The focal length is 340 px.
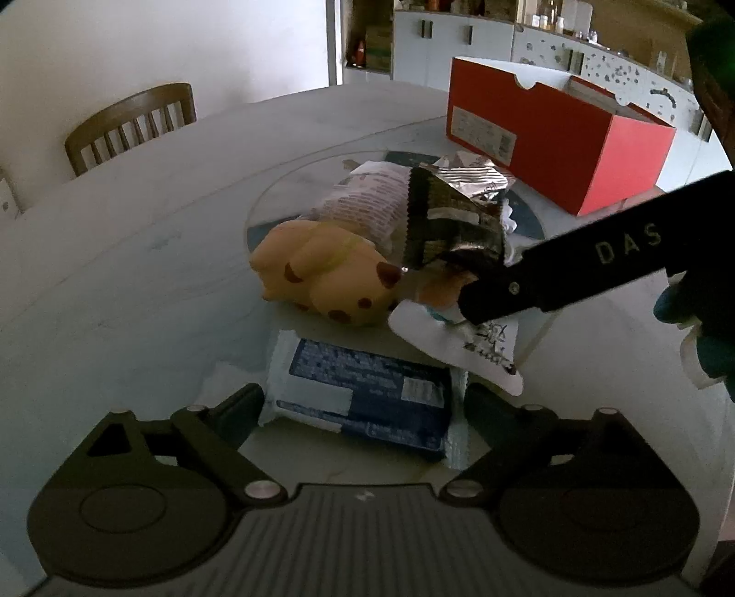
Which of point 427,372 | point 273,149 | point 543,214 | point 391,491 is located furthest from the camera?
point 273,149

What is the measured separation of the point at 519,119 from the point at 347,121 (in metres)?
0.25

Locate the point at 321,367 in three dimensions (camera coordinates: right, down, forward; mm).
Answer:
(-19, 27, 158)

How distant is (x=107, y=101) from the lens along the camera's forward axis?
0.72m

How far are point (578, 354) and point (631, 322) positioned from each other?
70 millimetres

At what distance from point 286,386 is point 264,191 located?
0.22m

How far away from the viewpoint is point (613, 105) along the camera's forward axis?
36.4 cm

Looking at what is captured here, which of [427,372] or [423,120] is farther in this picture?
[423,120]

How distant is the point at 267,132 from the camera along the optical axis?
0.42 m

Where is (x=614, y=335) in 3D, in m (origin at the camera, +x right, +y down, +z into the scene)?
(0.172, 0.019, 0.190)

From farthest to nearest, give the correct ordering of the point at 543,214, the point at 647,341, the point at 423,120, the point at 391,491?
the point at 423,120 → the point at 543,214 → the point at 647,341 → the point at 391,491

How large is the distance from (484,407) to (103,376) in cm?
21.5

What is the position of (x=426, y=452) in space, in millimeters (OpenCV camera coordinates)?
(28, 62, 139)

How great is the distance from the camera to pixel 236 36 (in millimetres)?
876

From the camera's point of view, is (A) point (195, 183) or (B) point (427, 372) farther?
(A) point (195, 183)

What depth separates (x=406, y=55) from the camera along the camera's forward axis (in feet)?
6.95

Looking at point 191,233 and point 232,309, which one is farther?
point 191,233

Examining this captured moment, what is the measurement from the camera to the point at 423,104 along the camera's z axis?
520 mm

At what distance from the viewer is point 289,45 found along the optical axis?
1.03 m

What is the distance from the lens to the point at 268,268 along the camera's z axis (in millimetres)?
182

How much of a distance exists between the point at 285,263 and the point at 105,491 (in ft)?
0.47

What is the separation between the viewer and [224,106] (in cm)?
104.1

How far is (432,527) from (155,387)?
0.17 meters
